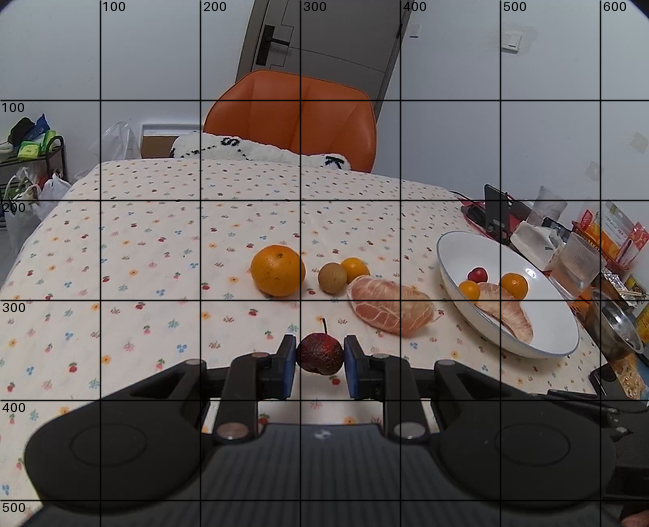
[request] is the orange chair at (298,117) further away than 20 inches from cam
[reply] yes
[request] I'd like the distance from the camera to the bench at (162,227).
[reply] The distance from the camera to the bench at (162,227) is 11.1 inches.
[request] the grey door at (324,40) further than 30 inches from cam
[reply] yes
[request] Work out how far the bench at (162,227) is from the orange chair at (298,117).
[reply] The direct distance between the bench at (162,227) and the orange chair at (298,117) works out to 25.4 inches.
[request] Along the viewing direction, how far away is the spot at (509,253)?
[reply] The range from the camera to the spot at (509,253) is 14.2 inches.
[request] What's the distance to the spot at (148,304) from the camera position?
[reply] From the viewpoint of this photo, the spot at (148,304) is 7.9 inches away.
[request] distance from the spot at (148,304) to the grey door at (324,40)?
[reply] The grey door at (324,40) lies at a distance from the spot at (148,304) of about 67.5 inches.
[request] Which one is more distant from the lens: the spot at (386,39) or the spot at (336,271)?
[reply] Between the spot at (336,271) and the spot at (386,39), the one that lies farther from the camera is the spot at (386,39).
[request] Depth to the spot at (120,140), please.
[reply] The distance from the camera to the spot at (120,140) is 43.9 inches.
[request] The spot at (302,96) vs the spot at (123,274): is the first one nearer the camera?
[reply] no
